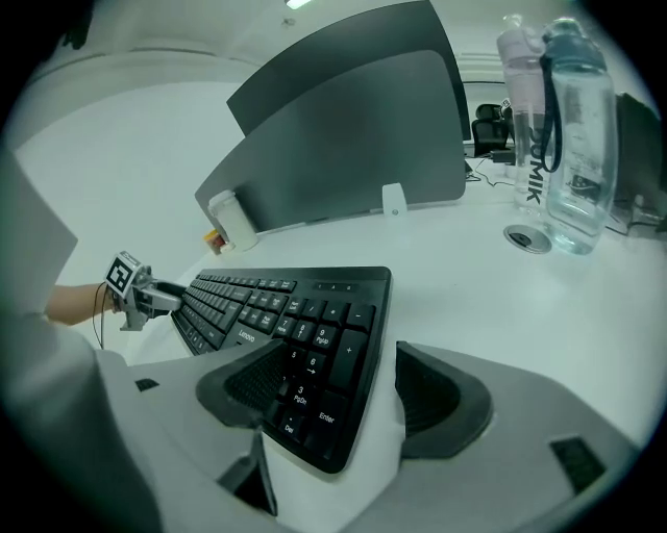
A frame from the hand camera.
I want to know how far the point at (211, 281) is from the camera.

~21.6 cm.

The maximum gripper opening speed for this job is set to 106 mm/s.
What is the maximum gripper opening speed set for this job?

106 mm/s.

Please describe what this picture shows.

The picture shows a wide-angle view of a white desk on which a black keyboard lies near the jaws of a gripper, with bottles, a grey partition and another gripper device held by a person also in view.

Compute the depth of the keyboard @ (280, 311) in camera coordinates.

~12.7 cm.

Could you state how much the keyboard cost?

The photo cannot show its price.

